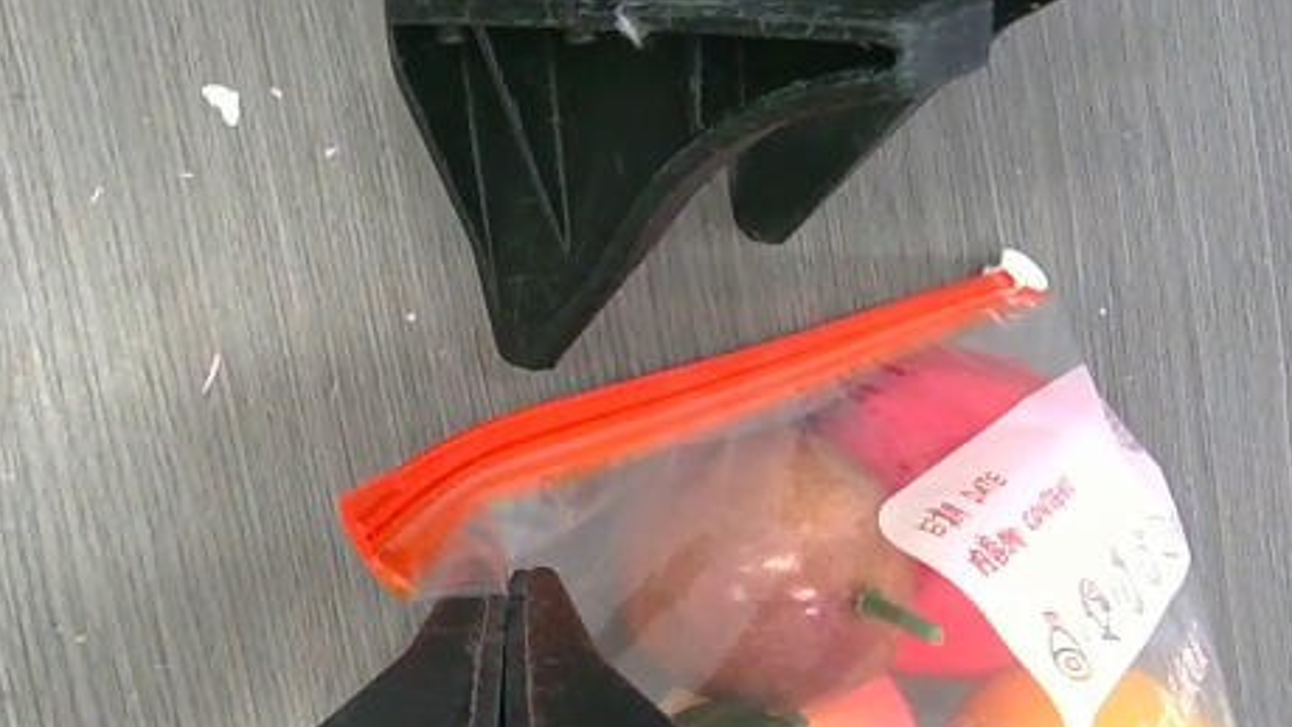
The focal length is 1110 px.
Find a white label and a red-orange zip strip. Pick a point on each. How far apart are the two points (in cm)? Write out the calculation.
White label: pixel (1046, 515), depth ≈ 21.3 cm
Red-orange zip strip: pixel (403, 515), depth ≈ 13.6 cm
Difference in the image plane ≈ 11.7 cm
Depth difference = 21.3 − 13.6 = 7.7 cm
Straight-line distance = √(difference in the image plane² + depth difference²) = √(11.7² + 7.7²) = 14.0 cm
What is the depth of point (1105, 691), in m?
0.19
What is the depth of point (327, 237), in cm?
27.2
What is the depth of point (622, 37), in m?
0.17
